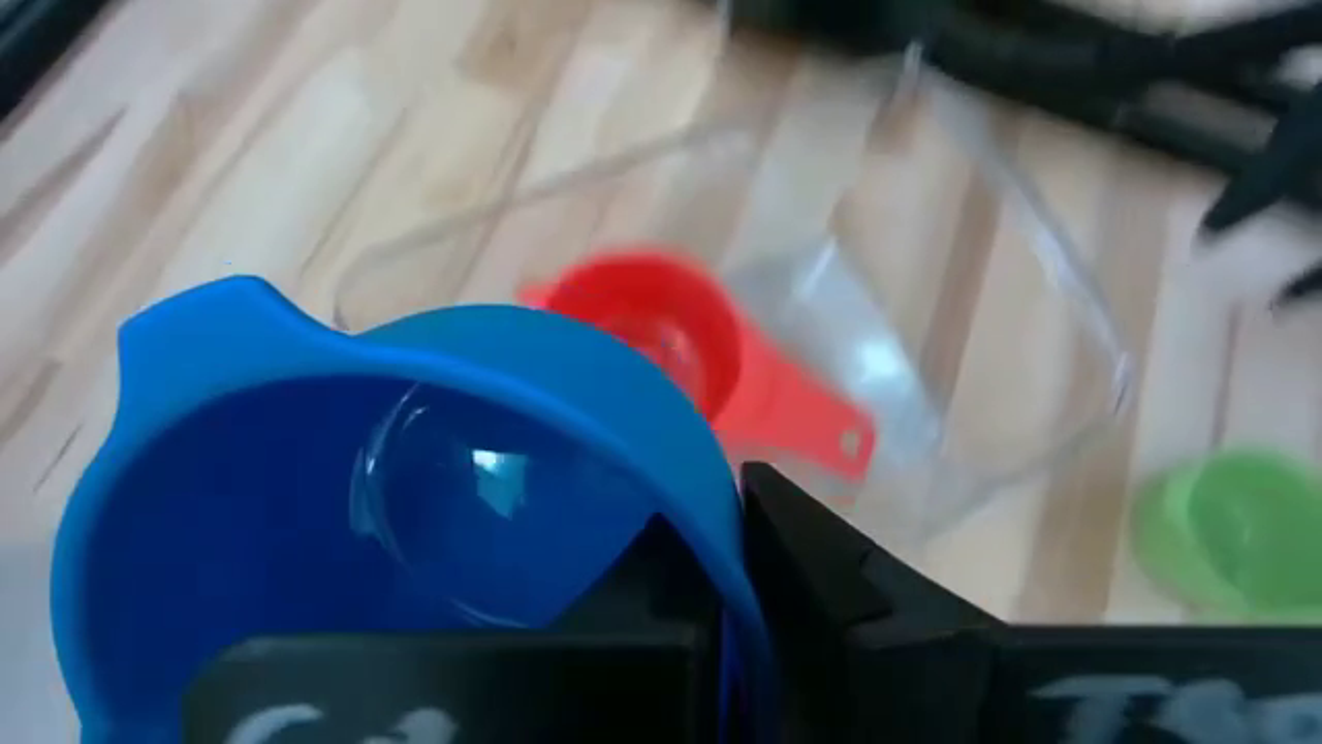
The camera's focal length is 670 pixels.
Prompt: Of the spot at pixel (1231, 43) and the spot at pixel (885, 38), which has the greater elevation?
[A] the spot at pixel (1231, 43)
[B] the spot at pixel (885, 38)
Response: A

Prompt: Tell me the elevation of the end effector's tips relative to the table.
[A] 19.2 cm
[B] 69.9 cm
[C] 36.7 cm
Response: A

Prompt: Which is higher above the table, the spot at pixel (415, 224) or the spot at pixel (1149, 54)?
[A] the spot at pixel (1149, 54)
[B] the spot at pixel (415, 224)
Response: A

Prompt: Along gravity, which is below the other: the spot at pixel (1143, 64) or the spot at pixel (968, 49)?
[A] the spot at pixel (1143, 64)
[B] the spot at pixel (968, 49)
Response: B

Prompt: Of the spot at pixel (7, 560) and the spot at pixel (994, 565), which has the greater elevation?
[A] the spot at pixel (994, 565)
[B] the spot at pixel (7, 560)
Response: B

